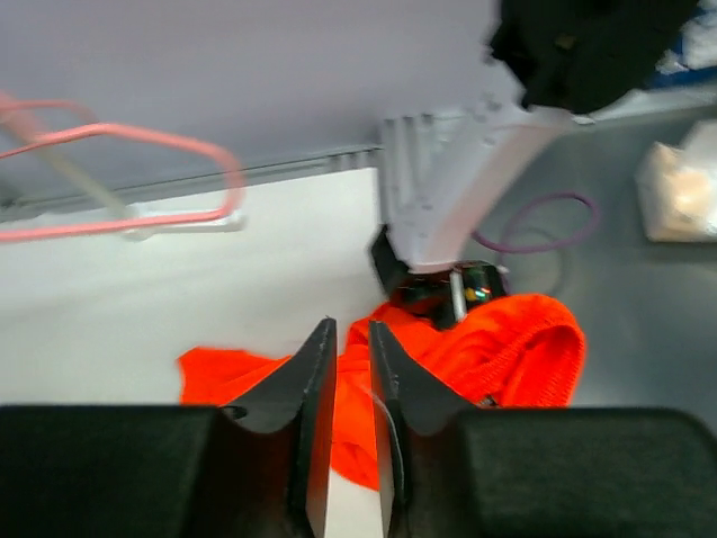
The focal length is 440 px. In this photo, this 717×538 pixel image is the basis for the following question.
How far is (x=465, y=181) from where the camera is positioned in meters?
0.34

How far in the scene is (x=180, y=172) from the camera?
778 mm

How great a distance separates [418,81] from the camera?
643 millimetres

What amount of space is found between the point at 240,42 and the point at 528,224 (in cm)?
45.0

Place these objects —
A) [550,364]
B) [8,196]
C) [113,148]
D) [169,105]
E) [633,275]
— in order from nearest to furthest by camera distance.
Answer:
1. [550,364]
2. [633,275]
3. [169,105]
4. [113,148]
5. [8,196]

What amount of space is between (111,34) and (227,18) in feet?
0.50

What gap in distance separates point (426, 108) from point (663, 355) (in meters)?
0.47

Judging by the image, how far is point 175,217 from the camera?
66.4 centimetres

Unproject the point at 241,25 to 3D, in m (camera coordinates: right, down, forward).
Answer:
(-0.148, -0.307, 0.552)

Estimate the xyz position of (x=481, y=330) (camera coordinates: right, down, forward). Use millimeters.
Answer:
(133, 66, 474)

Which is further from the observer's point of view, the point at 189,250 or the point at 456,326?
the point at 189,250

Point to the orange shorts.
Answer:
(505, 348)

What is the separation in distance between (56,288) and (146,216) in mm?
182

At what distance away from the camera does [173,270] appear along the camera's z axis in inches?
26.08

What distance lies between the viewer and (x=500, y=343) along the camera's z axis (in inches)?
18.76

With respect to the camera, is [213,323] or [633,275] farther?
[213,323]

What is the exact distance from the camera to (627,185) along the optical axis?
22.91 inches

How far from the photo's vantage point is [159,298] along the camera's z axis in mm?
647
